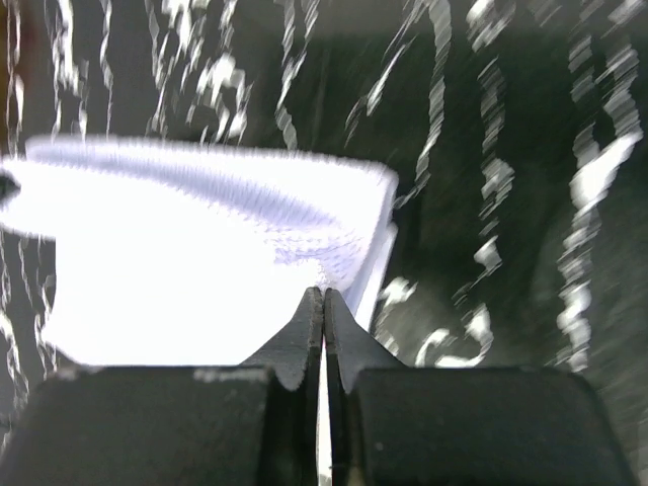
The surface at (451, 172) lies at roughly seven inches from the camera.
From the viewpoint of this photo, the surface at (289, 158) is eight inches away.
Between the surface at (576, 290) and the surface at (220, 167), the object deeper in the scene is the surface at (220, 167).
distance from the surface at (451, 172) to the surface at (201, 31) is roughly six inches
